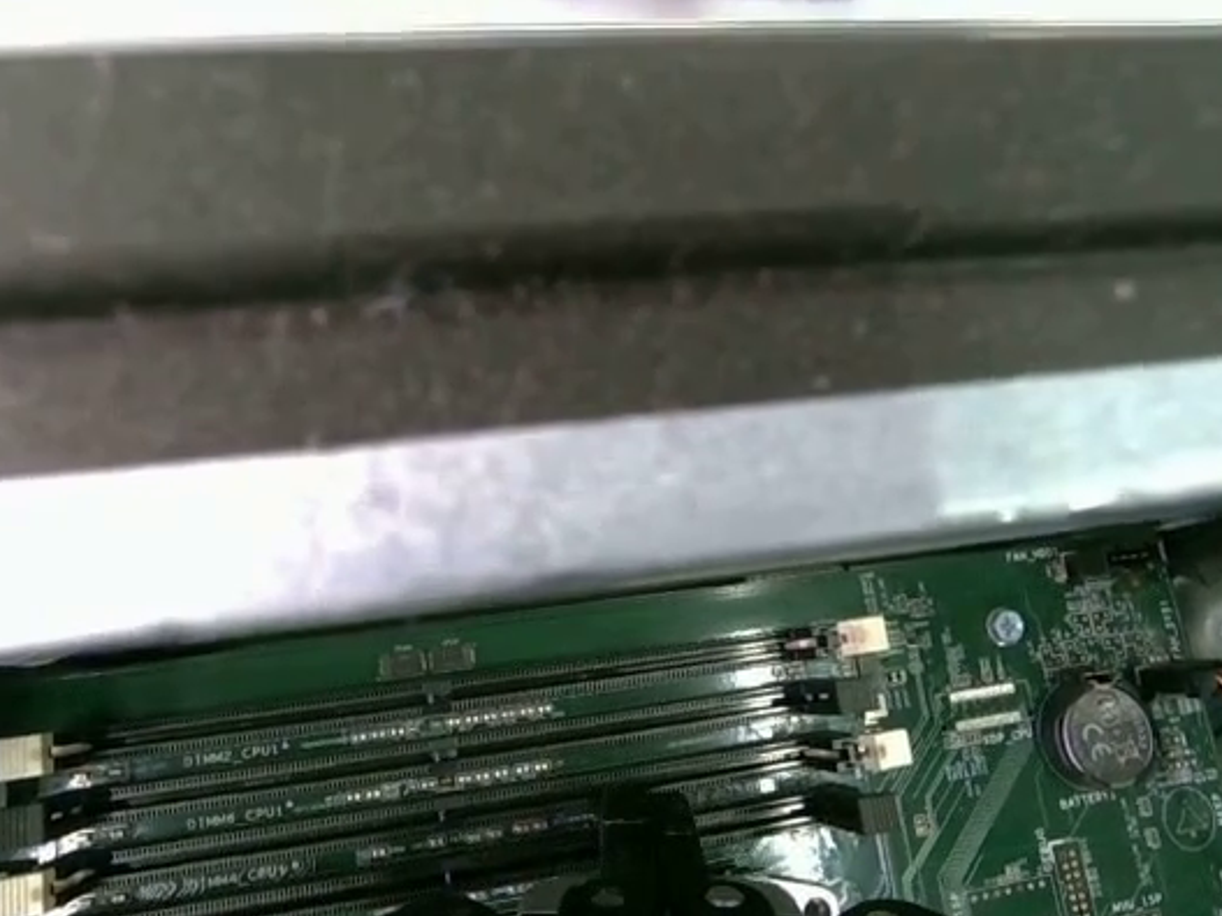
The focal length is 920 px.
**How far should the jaws open to grab the coin battery?
[A] 7cm
[B] 1cm
[C] 2cm
[D] 4cm**
C

**Find the depth of the coin battery.
[A] 13cm
[B] 18cm**
B

